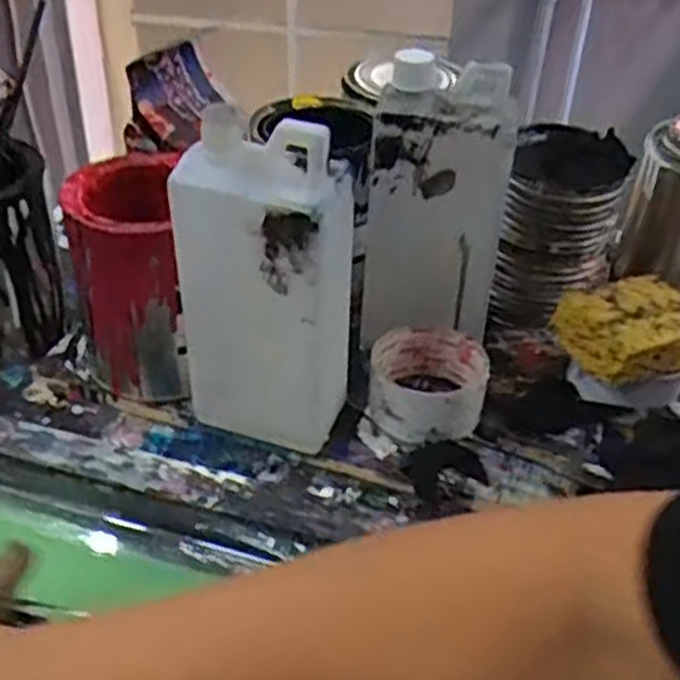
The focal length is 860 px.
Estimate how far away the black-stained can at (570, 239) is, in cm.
68.9
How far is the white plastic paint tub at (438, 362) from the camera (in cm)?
60.3
